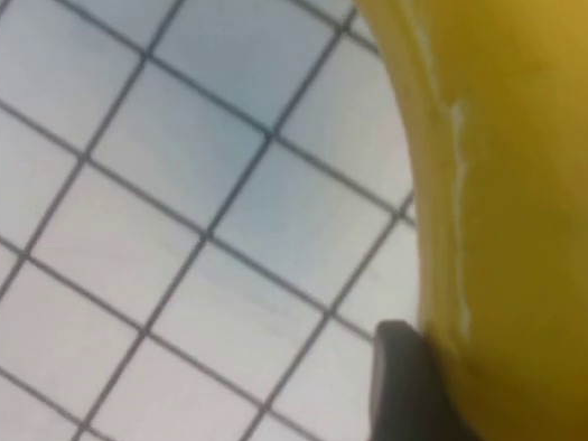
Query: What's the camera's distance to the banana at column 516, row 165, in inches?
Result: Around 3.6 in.
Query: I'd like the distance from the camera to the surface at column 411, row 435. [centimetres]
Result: Around 7.8 cm.
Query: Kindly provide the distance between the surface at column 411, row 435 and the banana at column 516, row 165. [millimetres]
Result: That's roughly 38 mm.
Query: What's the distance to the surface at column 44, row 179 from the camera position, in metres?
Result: 0.247 m, roughly.
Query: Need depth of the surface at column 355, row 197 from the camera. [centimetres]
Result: I'd estimate 23.8 cm.
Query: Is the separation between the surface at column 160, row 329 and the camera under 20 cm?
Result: No.
